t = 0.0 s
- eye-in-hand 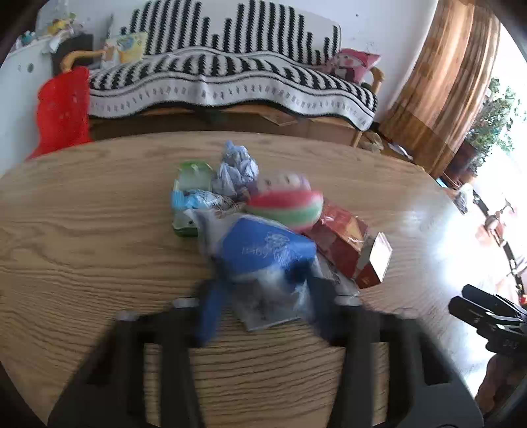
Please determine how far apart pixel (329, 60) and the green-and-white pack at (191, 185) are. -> 1.259m
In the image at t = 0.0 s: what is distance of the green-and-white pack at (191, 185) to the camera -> 0.173m
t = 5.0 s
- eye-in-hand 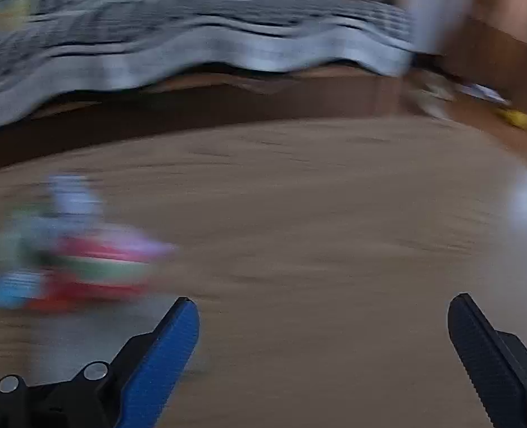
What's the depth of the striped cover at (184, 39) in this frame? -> 0.774m
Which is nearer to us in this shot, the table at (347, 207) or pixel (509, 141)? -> the table at (347, 207)
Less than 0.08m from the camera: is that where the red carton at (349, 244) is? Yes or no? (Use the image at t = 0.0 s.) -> no
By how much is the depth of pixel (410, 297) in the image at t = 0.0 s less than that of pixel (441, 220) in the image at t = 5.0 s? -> 0.122m
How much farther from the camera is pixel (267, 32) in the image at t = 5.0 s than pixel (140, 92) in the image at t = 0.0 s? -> 0.235m
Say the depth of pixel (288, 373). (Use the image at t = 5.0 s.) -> 0.194m
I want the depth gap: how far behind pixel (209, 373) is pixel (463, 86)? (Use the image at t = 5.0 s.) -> 1.510m
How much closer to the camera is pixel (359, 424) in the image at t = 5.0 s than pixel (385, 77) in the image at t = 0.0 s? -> 1.211m
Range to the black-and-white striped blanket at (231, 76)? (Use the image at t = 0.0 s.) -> 0.647m
